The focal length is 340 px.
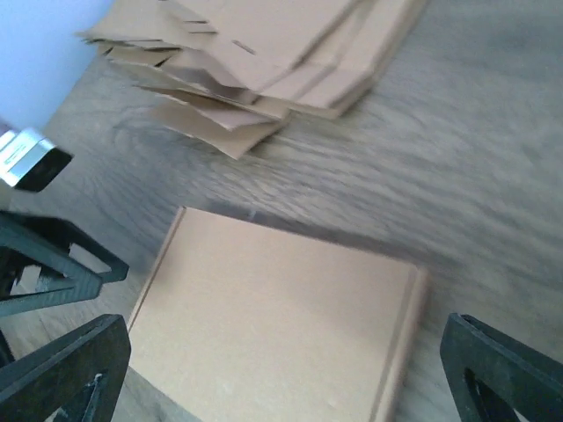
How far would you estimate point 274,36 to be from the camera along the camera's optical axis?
36.9 centimetres

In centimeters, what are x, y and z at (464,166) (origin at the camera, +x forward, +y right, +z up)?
(23.2, 12.5, 3.0)

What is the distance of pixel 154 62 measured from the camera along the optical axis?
0.470 m

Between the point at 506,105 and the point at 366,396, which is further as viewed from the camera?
the point at 506,105

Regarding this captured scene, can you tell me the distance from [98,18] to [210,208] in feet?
1.845

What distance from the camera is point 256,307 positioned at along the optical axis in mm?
224

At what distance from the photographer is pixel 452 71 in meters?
0.265

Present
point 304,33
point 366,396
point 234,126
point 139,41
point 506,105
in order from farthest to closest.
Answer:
1. point 139,41
2. point 304,33
3. point 234,126
4. point 506,105
5. point 366,396

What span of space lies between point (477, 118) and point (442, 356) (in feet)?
0.669

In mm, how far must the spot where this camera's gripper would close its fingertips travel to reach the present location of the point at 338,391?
110

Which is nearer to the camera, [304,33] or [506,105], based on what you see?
[506,105]

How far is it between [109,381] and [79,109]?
58.5cm

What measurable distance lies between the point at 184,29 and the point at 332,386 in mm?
479

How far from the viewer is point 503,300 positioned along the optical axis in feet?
0.628

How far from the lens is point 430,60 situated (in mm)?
279

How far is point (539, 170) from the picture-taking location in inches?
8.22

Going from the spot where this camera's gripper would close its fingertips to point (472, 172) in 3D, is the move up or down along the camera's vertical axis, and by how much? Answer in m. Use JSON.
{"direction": "up", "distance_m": 0.060}

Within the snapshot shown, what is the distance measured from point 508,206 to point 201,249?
0.213 metres

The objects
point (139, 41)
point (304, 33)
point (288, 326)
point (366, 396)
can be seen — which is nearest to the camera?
point (366, 396)

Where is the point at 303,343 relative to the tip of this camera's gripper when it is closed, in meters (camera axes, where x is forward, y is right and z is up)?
(0.106, 0.012, -0.043)

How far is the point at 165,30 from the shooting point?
19.50 inches

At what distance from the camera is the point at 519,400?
6.5 cm

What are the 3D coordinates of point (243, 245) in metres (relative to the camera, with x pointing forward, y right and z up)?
(0.250, -0.027, -0.025)

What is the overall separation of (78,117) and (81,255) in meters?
0.267

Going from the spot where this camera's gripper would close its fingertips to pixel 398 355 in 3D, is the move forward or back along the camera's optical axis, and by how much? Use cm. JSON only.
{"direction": "forward", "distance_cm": 8.2}

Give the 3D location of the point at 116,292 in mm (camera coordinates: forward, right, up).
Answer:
(340, -163, -81)

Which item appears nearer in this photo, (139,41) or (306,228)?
(306,228)
